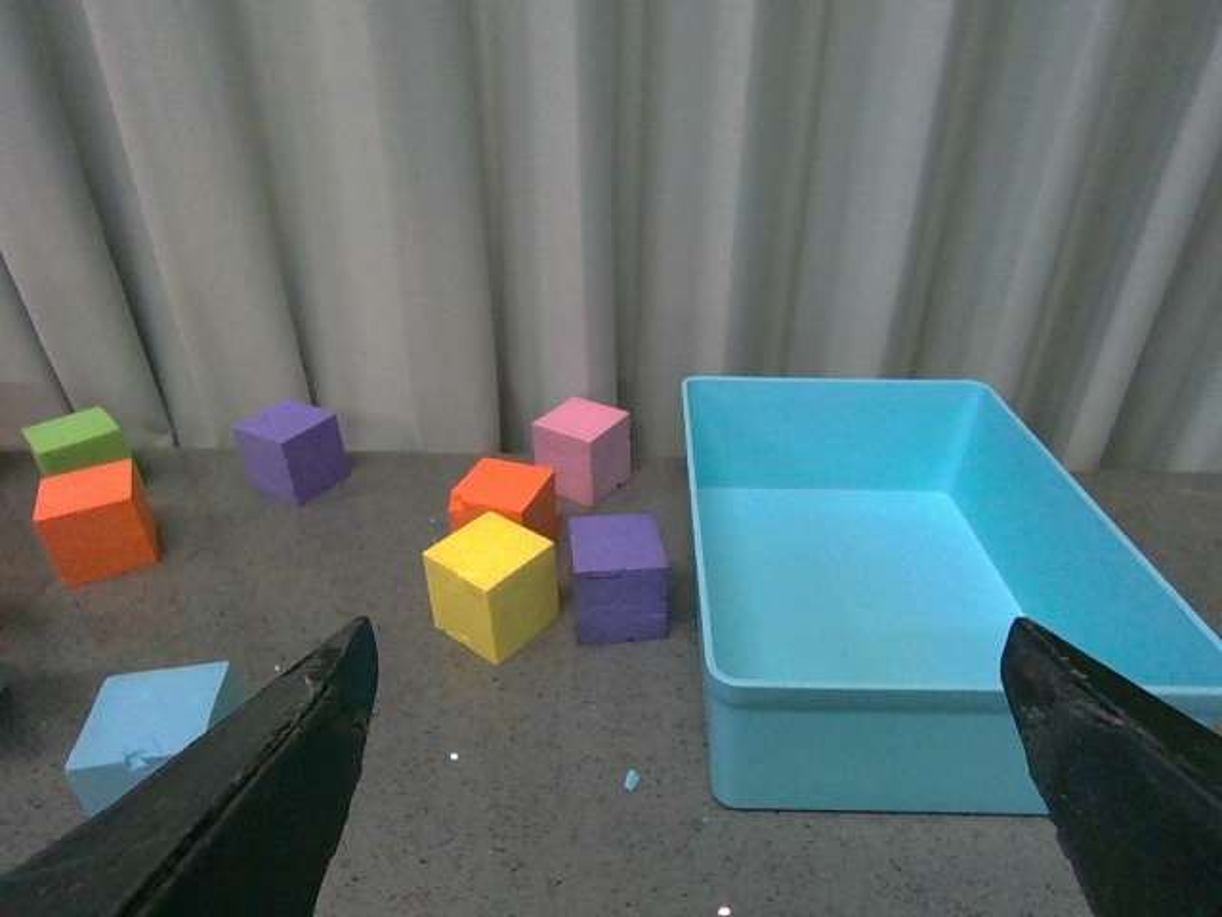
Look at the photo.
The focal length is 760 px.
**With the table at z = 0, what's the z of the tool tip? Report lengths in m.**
0.272 m.

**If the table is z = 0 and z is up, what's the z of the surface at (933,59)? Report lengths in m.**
0.327 m.

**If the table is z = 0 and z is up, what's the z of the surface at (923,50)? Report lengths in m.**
0.333 m.

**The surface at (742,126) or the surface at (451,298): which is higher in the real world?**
The surface at (742,126).

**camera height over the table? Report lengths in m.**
0.341 m.

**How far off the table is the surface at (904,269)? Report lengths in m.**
0.173 m.

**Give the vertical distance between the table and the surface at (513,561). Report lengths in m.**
0.064 m.

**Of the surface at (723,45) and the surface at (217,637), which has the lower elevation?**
The surface at (217,637).

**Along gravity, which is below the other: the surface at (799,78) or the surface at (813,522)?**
The surface at (813,522).

